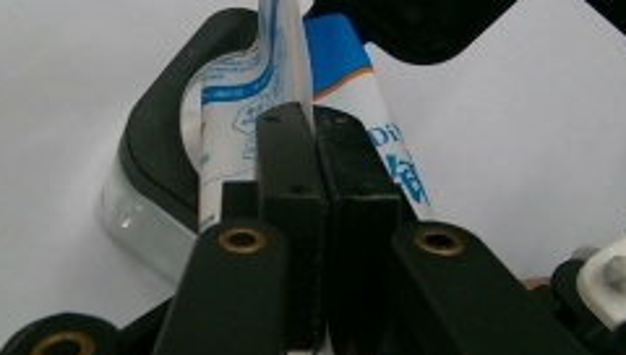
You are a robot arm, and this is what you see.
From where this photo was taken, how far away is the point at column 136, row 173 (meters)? 0.155 m.
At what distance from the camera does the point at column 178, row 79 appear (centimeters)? 16.7 cm.
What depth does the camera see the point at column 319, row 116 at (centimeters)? 11.6 cm.
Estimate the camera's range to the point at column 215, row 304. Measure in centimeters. 6.4 cm.
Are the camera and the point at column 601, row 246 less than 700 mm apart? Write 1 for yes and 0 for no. 1
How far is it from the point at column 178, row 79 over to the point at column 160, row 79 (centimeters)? 0.6 cm.
